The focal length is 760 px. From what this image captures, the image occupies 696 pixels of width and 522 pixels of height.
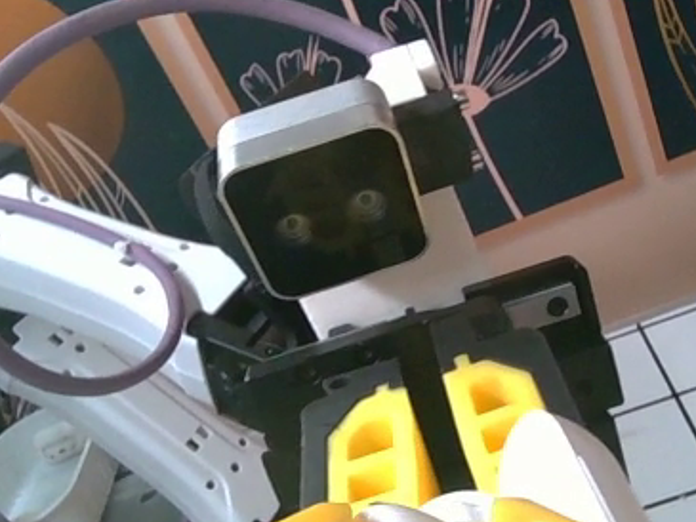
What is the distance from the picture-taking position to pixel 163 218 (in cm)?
74.0

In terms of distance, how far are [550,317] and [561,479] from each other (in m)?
0.094

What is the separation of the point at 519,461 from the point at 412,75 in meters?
0.104

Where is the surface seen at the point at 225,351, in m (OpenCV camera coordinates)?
(-0.052, 0.039, 0.329)

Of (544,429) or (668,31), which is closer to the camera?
(544,429)

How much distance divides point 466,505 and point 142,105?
62.6cm

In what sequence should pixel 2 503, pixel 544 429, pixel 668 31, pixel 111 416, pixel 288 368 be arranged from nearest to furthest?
pixel 544 429 < pixel 288 368 < pixel 111 416 < pixel 668 31 < pixel 2 503

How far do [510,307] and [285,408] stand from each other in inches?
2.61

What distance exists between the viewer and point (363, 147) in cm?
16.4

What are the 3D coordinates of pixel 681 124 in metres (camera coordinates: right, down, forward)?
(0.314, -0.128, 0.686)

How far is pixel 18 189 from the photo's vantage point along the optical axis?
1.344 feet

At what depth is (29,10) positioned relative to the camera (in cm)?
65.6

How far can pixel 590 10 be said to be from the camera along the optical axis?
25.32 inches

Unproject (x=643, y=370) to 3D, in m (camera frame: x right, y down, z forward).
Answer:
(0.261, 0.097, 0.644)

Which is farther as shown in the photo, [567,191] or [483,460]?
[567,191]

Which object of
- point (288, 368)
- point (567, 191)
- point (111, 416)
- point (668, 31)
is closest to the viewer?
point (288, 368)

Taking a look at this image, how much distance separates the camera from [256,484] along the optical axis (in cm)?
46.6

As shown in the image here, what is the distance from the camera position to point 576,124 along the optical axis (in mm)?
690

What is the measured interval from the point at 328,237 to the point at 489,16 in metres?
0.530

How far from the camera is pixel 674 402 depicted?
598mm

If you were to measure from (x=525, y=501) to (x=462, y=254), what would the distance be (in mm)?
125

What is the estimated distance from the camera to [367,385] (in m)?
0.182

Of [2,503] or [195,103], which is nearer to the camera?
[195,103]
